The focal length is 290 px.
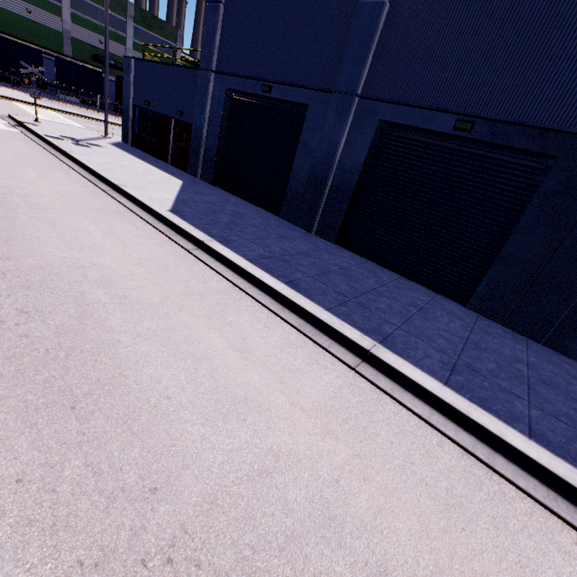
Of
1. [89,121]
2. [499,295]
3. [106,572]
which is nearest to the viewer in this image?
[106,572]

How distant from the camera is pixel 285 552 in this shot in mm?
2473

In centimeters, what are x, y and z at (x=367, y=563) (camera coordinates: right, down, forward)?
(70, 244, 257)

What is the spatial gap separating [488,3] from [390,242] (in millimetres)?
6542

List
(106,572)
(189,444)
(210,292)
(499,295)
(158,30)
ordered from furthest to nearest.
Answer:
(158,30) → (499,295) → (210,292) → (189,444) → (106,572)

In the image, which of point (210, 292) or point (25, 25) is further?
point (25, 25)

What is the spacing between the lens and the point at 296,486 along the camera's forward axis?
117 inches

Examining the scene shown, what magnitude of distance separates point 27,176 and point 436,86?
1279cm

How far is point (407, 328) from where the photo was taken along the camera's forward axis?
6.40 m

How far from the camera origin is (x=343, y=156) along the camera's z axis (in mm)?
10523

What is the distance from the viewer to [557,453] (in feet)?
13.6

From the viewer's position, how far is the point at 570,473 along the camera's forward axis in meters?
3.82

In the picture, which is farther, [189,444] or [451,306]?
[451,306]

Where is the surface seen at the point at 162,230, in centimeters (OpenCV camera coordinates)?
(-350, -162, 804)

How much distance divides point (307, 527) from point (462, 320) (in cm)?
692

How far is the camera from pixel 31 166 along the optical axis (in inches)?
398

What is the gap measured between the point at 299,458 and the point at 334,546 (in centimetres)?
83

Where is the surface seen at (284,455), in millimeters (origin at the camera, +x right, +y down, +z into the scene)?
(-46, 1879, 3242)

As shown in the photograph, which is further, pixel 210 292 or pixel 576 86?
pixel 576 86

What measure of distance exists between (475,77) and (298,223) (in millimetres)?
6930

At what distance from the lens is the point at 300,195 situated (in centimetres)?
1195

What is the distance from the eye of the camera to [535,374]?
20.2 ft

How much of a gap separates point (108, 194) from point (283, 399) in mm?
9477
